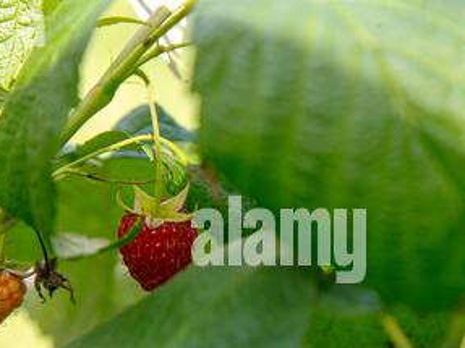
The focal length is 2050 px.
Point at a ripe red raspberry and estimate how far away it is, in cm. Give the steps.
Position in the image: (156, 250)
Opposite edges: (122, 258), (191, 243)
Span in pixels = sqrt((191 - 122)^2 + (258 - 243)^2) = 71 px
Physical span: about 1.6 cm
Distance from the camera = focal length * physical span / span in pixels = 2050 * 1.6 / 71 = 46.2 cm
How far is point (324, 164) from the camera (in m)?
0.374
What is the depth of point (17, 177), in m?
0.411
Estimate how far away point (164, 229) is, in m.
0.474
